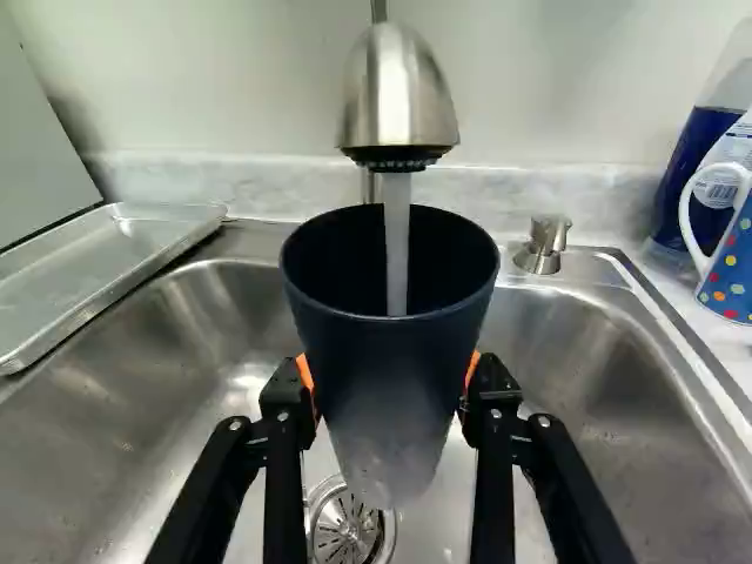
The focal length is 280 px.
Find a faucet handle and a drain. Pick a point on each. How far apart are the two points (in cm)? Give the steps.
Faucet handle: pixel (549, 228), depth ~ 30.5 cm
Drain: pixel (350, 531), depth ~ 32.4 cm
Difference in the image plane ~ 40.7 cm
Depth difference = 32.4 - 30.5 = 1.9 cm
Straight-line distance = sqrt(difference in the image plane**2 + depth difference**2) = sqrt(40.7**2 + 1.9**2) = 40.7 cm
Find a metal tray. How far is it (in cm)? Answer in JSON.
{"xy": [61, 276], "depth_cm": 33.6}
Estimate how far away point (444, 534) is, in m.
0.315
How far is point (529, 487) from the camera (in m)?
0.339
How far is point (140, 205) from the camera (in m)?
0.474
